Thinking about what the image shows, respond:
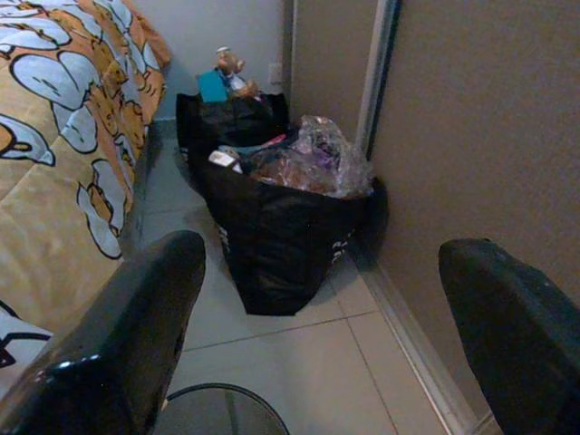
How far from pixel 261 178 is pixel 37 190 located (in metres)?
0.525

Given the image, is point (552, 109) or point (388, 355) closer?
point (552, 109)

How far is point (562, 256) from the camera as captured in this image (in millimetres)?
465

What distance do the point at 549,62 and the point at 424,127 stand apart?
27.8cm

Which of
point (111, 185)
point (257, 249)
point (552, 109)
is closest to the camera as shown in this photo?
point (552, 109)

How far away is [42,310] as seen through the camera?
0.340 m

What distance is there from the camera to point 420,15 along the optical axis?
0.679 meters

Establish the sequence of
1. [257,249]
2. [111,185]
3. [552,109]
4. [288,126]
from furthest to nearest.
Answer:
[288,126] → [257,249] → [111,185] → [552,109]

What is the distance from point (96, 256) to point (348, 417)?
22.13 inches

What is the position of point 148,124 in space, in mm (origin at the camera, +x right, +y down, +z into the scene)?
(-430, -272, 1090)

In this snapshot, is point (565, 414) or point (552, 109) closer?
point (565, 414)

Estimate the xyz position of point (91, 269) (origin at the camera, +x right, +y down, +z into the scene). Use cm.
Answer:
(-24.5, 6.4, 44.8)

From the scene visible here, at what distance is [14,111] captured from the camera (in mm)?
427

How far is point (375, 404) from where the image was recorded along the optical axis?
29.38 inches

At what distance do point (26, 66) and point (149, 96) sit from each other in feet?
2.136

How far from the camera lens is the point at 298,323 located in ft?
2.896

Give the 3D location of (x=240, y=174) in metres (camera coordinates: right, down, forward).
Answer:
(-0.121, -0.097, 0.846)

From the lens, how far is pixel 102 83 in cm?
76.7

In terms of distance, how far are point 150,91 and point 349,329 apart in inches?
36.29

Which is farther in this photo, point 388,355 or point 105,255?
point 388,355

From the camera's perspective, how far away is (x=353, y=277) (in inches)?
38.90

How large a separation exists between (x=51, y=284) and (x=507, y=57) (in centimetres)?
61.8

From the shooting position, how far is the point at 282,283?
35.17 inches
